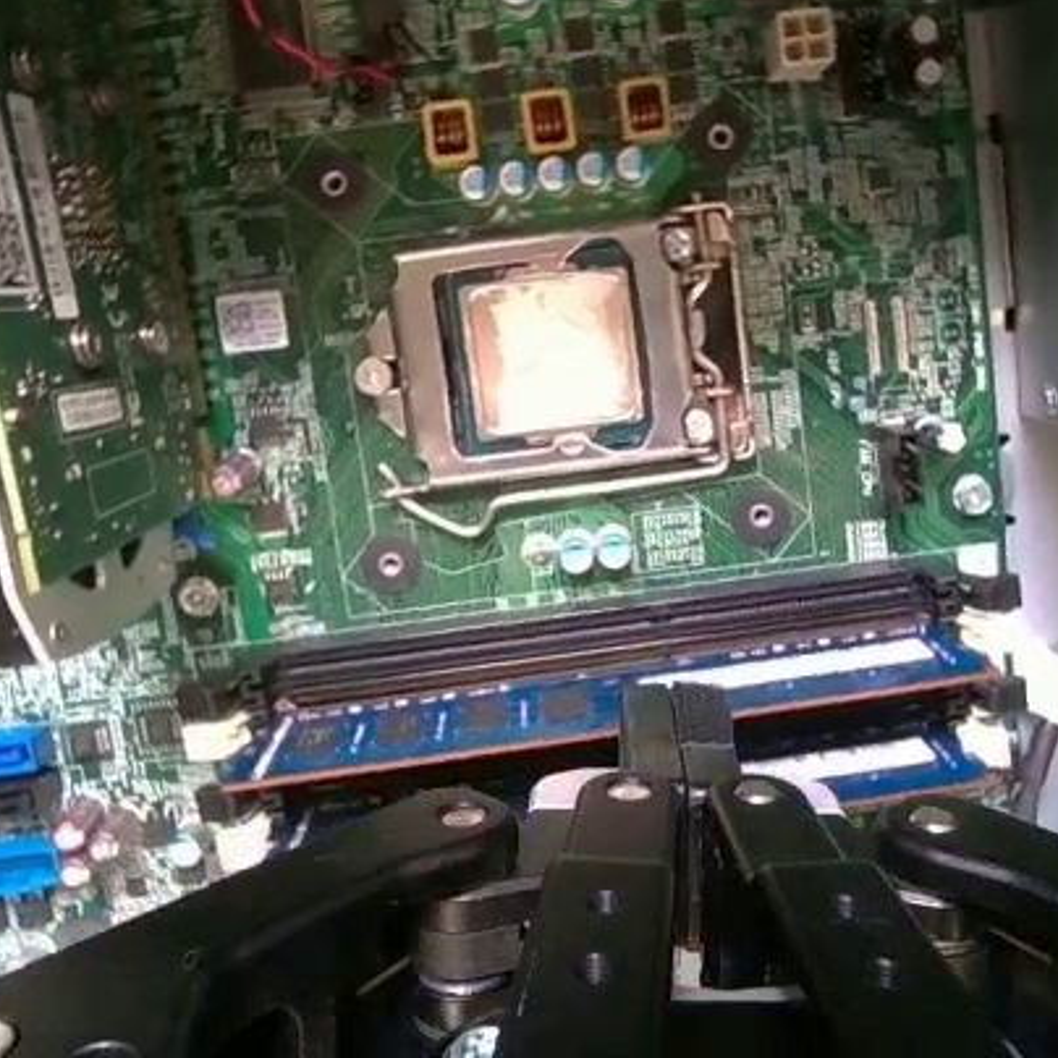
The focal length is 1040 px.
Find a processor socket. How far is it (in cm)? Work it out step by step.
Position in the image: (548, 357)
Edges: (370, 395), (742, 334)
Size in the image = sqrt((742 - 370)**2 + (395 - 334)**2) = 377 px
Real size ~ 7.4 cm
Distance from the camera = focal length * real size / size in the image = 1040 * 7.4 / 377 = 20.4 cm
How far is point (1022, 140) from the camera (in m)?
0.20
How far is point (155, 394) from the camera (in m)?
0.18
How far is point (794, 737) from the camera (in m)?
0.19
